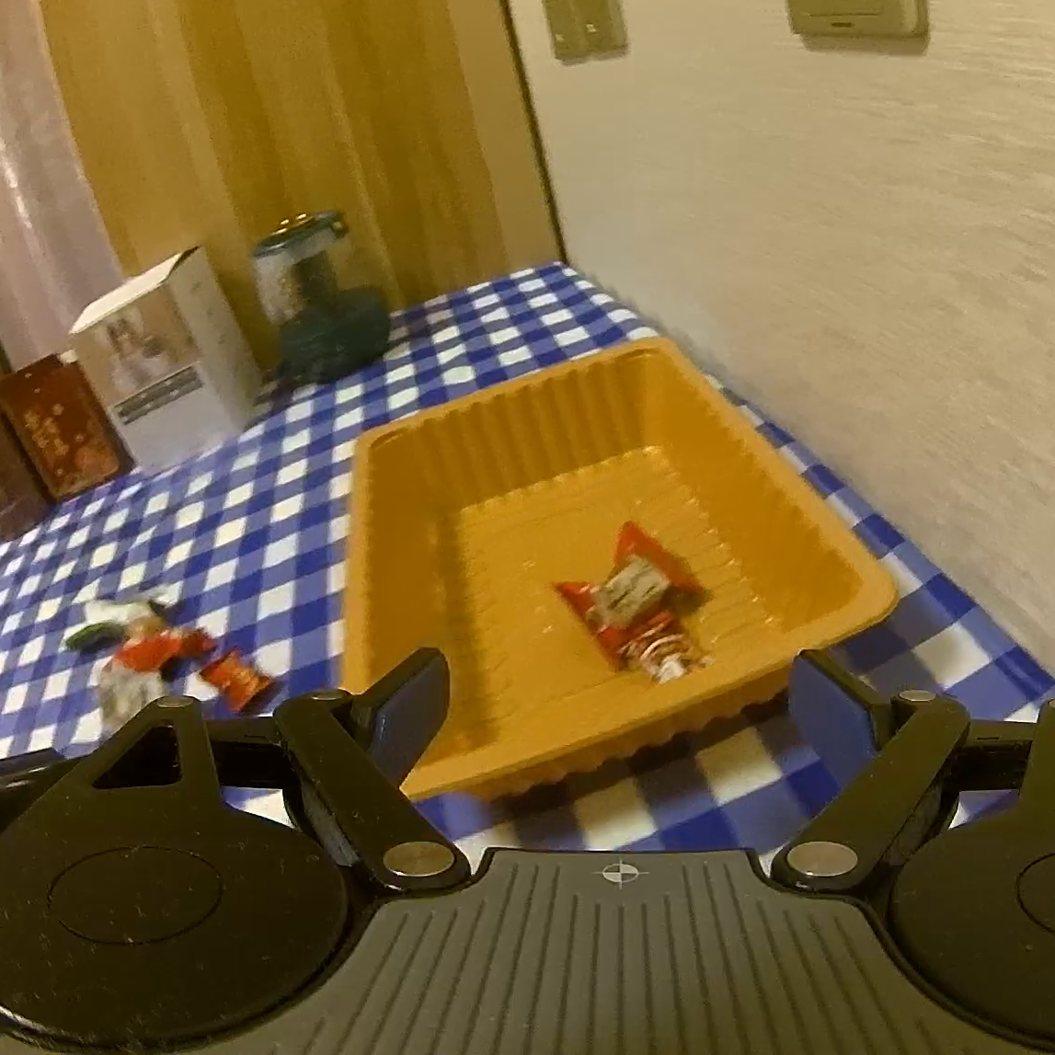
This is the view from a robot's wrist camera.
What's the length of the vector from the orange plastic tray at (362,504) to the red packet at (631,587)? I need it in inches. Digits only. 6.1
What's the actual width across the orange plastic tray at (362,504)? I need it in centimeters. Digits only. 21.5
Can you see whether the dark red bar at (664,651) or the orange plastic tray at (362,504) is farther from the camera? orange plastic tray
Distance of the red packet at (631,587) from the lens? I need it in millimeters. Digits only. 318
